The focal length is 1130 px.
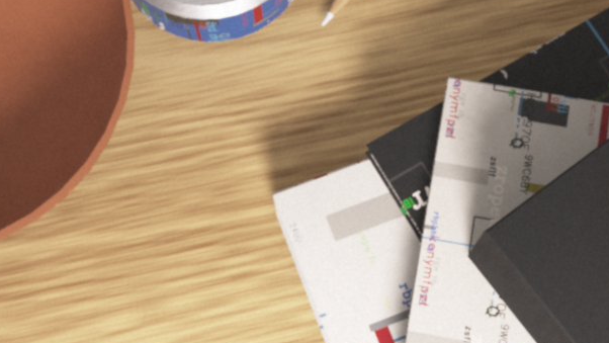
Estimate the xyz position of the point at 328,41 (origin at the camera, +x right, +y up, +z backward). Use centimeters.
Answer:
(1.1, 5.8, -50.6)

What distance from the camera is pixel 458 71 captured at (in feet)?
1.64

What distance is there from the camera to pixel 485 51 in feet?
1.65

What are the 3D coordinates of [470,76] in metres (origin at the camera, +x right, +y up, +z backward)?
(0.073, 0.042, -0.500)

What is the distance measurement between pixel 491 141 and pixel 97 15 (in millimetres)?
175

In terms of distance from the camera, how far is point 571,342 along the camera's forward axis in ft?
1.22

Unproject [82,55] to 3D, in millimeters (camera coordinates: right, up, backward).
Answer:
(-96, 50, -492)

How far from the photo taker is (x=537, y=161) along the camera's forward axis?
431 mm

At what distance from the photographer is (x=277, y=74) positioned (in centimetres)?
50.2

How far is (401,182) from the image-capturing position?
44.0 cm

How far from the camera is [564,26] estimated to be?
0.51m

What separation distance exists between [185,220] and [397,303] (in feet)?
0.34

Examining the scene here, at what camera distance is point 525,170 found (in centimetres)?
43.0

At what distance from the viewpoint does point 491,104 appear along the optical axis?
437 mm
